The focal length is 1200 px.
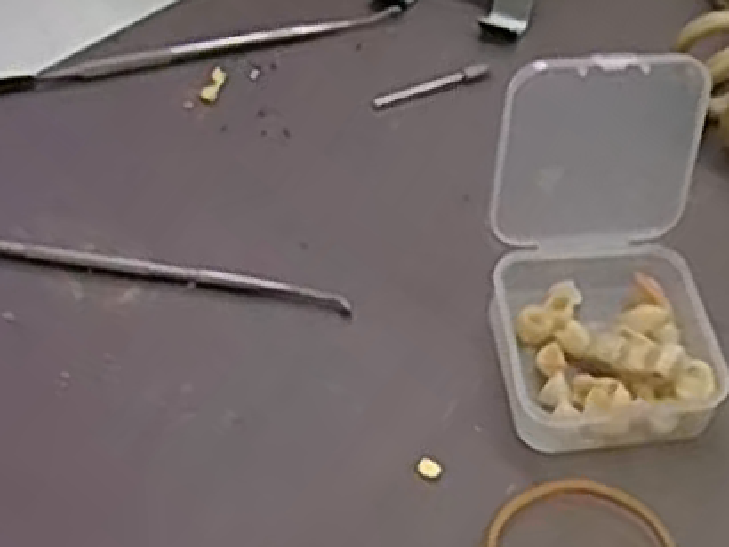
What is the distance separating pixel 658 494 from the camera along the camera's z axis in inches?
11.92

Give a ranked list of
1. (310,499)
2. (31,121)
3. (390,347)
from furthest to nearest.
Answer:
(31,121) → (390,347) → (310,499)

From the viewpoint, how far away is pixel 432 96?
0.411 meters

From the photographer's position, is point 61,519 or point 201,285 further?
point 201,285

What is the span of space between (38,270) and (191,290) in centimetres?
4.7

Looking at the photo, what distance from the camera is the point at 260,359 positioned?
335 millimetres

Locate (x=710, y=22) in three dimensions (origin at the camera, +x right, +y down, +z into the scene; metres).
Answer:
(0.113, -0.082, 0.389)

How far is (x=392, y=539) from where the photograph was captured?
292 mm

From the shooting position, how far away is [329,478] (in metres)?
0.305

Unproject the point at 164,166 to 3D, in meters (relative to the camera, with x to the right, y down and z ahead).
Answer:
(-0.064, -0.035, 0.382)

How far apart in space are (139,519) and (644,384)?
0.439 ft

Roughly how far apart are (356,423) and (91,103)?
0.163 meters

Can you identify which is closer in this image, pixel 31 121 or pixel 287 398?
pixel 287 398

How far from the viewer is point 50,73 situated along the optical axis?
0.419 metres

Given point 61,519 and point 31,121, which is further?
point 31,121

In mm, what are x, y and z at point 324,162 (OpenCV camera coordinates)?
(-13, -36, 389)

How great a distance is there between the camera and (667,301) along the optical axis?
332 mm

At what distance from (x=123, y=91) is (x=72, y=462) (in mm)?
151

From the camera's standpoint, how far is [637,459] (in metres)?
0.309

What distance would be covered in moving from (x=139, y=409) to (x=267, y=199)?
0.272 feet

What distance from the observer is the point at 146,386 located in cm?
32.8

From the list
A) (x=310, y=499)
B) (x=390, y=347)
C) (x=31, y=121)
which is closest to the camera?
(x=310, y=499)

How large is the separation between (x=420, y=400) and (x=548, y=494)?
0.140ft
